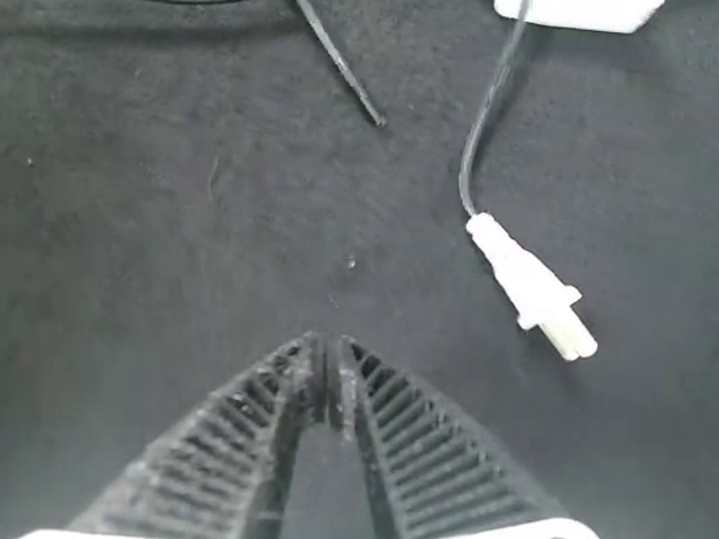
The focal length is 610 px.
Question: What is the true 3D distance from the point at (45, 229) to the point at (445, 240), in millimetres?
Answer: Approx. 123 millimetres

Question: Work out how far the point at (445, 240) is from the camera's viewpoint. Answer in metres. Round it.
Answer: Approx. 0.20 metres

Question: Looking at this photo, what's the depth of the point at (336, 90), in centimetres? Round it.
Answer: Approx. 20 centimetres

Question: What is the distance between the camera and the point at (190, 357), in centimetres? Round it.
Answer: Approx. 19 centimetres

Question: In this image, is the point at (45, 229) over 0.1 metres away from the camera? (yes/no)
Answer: Yes

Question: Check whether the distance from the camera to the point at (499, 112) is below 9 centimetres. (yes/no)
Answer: No

